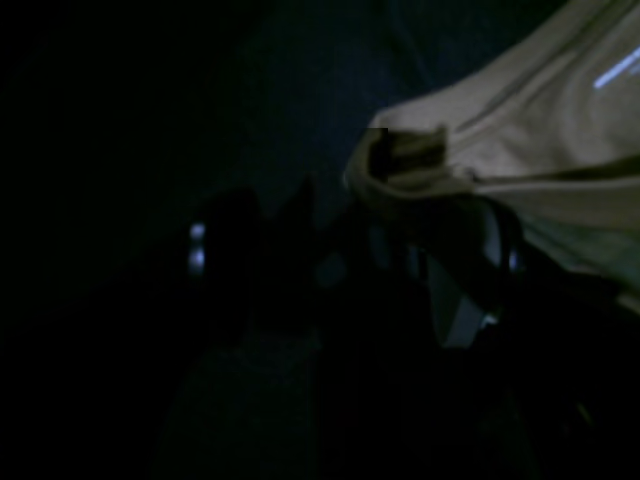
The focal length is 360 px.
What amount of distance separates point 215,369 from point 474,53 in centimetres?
20.2

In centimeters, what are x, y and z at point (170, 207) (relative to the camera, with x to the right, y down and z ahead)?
(-9.1, -2.0, 23.1)

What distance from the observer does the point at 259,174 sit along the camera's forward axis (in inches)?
7.81

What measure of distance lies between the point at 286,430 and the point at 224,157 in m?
0.149

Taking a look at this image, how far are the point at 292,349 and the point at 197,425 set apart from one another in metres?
0.079

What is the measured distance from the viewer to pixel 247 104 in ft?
0.673

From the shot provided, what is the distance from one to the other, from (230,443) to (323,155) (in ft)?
0.523

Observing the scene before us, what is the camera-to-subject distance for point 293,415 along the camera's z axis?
0.179 meters

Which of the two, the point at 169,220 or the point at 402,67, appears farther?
the point at 169,220

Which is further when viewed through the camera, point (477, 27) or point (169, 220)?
point (169, 220)

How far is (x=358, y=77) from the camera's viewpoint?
6.78 inches

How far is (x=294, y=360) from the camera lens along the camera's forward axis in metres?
0.181

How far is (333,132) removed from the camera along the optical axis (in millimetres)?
177

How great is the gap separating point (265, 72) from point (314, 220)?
88 mm

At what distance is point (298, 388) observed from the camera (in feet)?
0.585

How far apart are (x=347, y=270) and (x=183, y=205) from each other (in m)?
0.115

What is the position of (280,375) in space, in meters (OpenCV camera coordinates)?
(-0.020, 0.068, 0.184)

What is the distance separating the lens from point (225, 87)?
21.4 cm

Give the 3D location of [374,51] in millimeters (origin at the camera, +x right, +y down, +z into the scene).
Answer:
(26, -89, 169)

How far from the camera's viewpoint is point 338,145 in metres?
0.175
